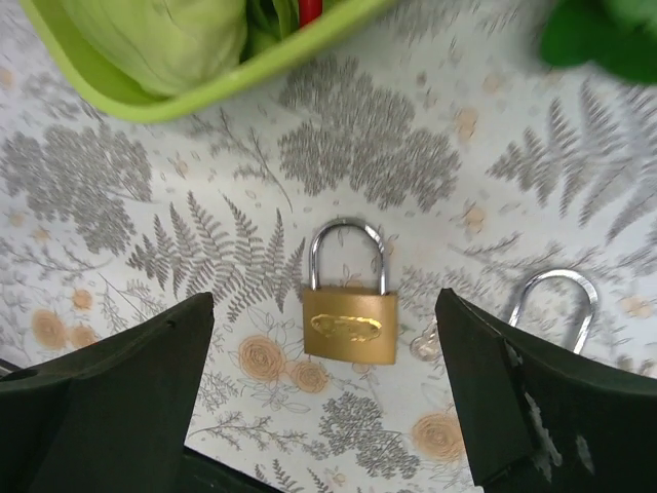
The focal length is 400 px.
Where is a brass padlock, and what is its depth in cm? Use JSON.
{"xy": [350, 323], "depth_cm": 27.5}
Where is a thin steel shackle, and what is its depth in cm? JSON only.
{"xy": [356, 223], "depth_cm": 27.4}
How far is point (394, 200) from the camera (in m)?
0.266
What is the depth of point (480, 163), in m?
0.248
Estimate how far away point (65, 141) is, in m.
0.324
